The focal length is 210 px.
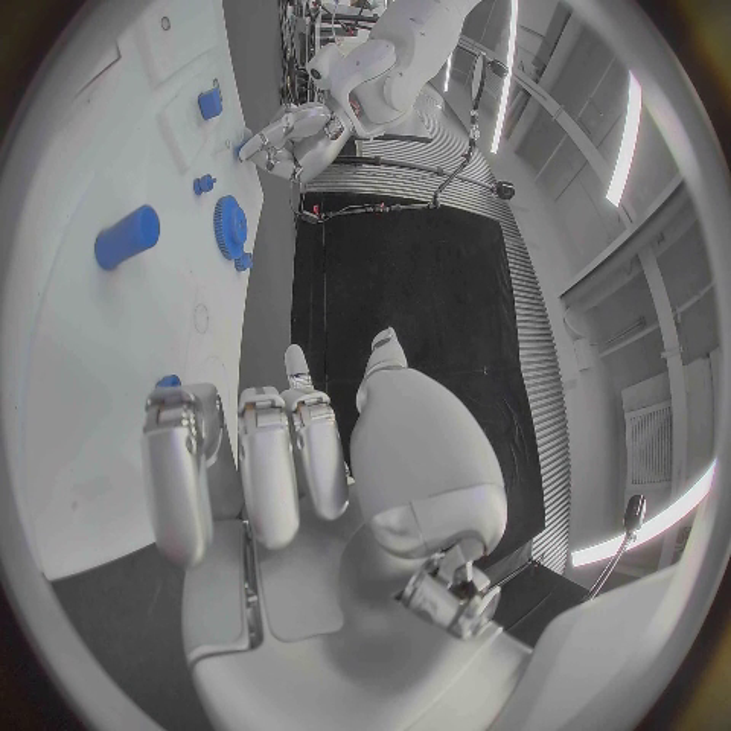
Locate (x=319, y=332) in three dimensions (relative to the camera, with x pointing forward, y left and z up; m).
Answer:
(0.926, 0.186, 0.120)

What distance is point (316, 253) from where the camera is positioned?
3.126 ft

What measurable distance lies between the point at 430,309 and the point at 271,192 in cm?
86.2

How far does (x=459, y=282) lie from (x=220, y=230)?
1176 millimetres

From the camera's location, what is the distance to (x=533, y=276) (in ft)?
4.120

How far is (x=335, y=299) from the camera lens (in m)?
0.950

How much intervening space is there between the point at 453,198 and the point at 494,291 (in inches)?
23.28

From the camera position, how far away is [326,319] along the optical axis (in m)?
0.936

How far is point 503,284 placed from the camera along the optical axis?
1.126m

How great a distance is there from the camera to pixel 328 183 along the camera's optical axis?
0.992 meters

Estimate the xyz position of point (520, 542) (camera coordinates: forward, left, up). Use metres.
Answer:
(0.862, -1.001, -0.888)

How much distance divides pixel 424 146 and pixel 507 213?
852 millimetres

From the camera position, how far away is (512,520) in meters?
0.913

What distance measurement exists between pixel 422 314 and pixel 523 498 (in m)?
1.148

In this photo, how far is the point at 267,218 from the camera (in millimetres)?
356

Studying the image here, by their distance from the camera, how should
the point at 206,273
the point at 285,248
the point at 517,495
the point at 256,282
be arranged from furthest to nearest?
the point at 517,495
the point at 285,248
the point at 256,282
the point at 206,273

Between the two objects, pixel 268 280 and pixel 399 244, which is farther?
pixel 399 244

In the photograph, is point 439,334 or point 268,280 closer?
point 268,280

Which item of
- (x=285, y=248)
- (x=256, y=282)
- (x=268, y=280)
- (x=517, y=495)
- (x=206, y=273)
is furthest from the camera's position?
(x=517, y=495)

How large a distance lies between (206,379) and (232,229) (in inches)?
5.33

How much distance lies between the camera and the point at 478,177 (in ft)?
4.792

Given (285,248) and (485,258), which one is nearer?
(285,248)

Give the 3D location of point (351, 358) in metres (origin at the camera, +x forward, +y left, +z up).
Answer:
(0.935, 0.040, 0.025)
